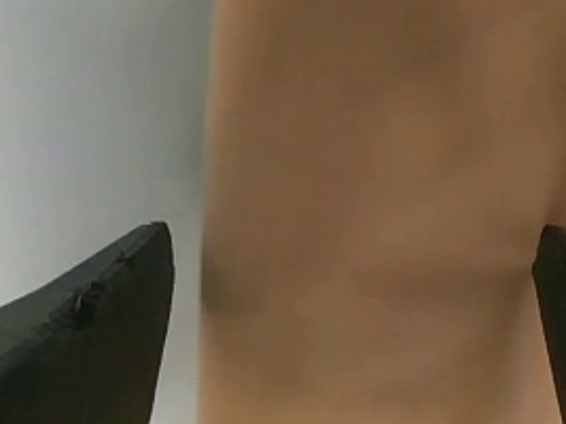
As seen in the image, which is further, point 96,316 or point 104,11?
point 104,11

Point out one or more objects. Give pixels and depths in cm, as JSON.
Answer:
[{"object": "peach napkin", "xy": [414, 274], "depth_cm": 15.2}]

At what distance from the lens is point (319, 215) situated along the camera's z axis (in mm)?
149

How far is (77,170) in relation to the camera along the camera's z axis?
0.164m

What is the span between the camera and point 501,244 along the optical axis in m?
0.150

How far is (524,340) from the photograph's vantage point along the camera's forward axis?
15.7cm

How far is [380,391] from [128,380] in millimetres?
54

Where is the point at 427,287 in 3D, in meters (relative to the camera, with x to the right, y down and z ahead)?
(0.027, 0.014, 0.152)

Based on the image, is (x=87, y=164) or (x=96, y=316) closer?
(x=96, y=316)

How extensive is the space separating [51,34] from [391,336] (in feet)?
0.275

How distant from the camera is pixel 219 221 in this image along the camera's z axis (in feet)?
0.503

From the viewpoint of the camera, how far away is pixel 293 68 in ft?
0.461

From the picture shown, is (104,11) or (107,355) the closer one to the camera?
(107,355)

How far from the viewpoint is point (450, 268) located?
0.151 meters

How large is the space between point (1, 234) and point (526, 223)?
10.1 centimetres

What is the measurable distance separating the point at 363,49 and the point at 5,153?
7.2cm

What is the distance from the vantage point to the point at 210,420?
16.8 cm

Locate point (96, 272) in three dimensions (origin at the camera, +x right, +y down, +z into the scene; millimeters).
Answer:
(-26, 8, 122)
